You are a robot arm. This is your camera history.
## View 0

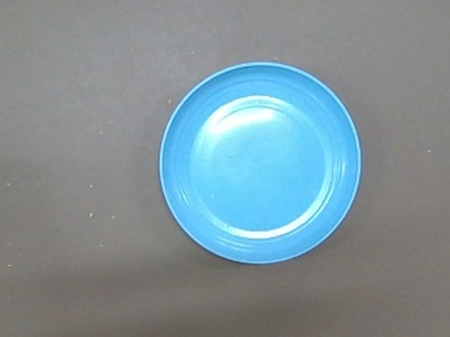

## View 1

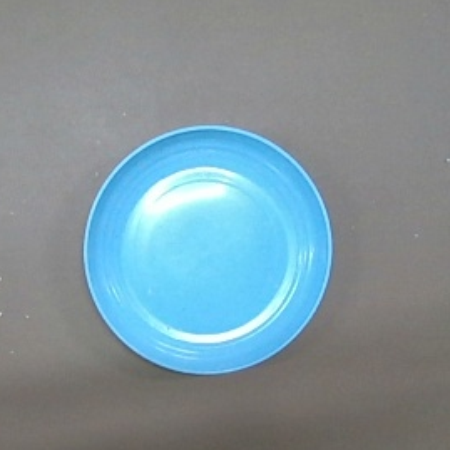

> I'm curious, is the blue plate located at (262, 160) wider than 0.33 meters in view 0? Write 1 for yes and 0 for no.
0
